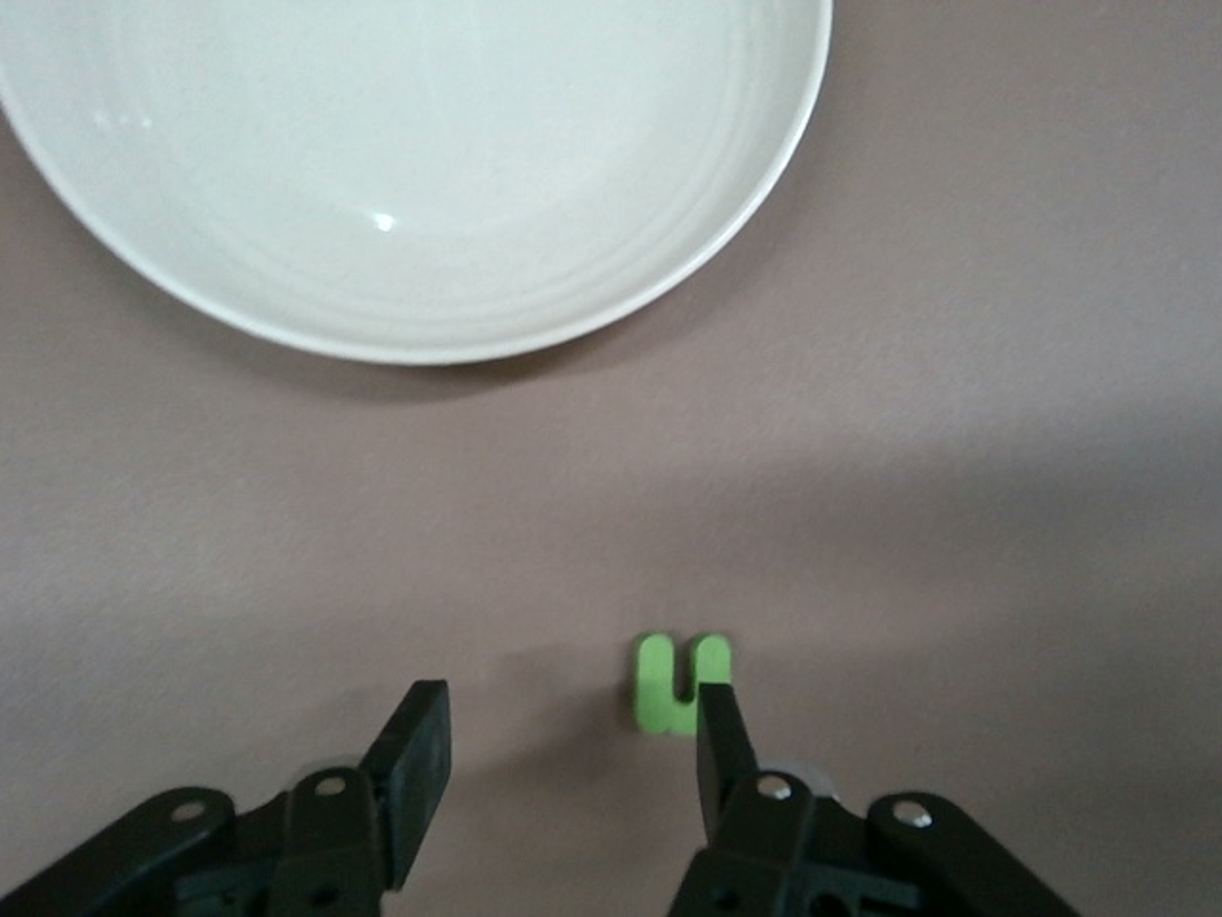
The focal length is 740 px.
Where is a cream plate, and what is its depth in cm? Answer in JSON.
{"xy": [413, 172], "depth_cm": 19.0}
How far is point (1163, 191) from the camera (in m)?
0.215
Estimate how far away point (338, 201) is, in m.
0.187
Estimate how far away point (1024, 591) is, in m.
0.200
